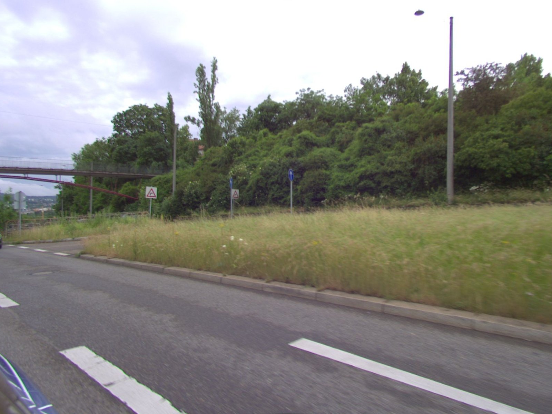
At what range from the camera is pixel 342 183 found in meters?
26.7

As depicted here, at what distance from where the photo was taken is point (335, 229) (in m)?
8.31

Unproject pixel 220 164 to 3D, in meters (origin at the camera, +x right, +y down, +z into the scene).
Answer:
(-7.08, -5.39, 44.91)

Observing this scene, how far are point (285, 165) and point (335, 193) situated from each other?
6.47m

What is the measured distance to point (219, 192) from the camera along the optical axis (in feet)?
121

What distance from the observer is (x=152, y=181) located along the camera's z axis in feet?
160

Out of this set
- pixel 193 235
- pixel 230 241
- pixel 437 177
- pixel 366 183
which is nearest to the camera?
pixel 230 241

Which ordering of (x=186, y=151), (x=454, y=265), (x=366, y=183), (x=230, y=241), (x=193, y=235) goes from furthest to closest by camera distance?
(x=186, y=151), (x=366, y=183), (x=193, y=235), (x=230, y=241), (x=454, y=265)

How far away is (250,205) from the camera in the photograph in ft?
115

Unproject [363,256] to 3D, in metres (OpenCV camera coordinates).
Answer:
(1.46, 0.80, 5.69)

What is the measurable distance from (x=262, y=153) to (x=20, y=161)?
29.4 meters

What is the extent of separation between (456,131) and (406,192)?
5148mm

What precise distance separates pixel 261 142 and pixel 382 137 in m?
22.5

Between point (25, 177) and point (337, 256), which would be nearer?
point (337, 256)

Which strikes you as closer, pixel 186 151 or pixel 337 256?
pixel 337 256

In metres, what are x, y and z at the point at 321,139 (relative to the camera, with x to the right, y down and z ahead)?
(5.01, -7.15, 37.47)

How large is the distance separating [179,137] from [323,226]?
66.2 metres

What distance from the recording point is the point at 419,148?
23.6m

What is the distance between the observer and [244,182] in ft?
116

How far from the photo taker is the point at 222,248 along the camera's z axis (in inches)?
299

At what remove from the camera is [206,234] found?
9398 millimetres

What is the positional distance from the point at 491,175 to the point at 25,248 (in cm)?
2570

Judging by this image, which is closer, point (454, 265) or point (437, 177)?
point (454, 265)
